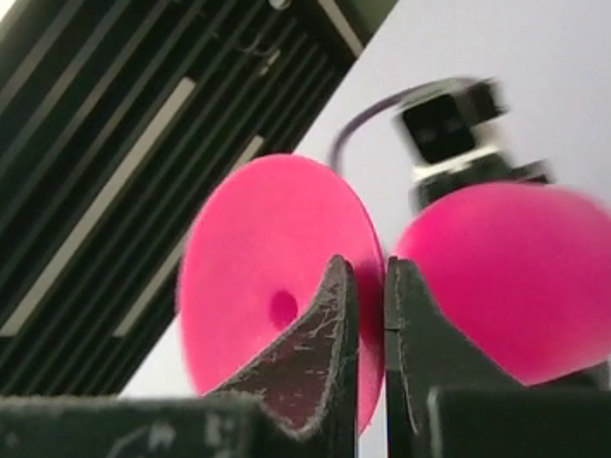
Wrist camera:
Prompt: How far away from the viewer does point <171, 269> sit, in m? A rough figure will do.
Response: 3.22

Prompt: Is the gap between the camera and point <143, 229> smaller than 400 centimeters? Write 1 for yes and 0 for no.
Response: 1

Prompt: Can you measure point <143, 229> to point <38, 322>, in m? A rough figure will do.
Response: 0.51

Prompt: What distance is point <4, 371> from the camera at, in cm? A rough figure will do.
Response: 275

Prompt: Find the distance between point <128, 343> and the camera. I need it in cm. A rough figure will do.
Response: 333

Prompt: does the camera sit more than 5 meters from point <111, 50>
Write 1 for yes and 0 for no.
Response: 0

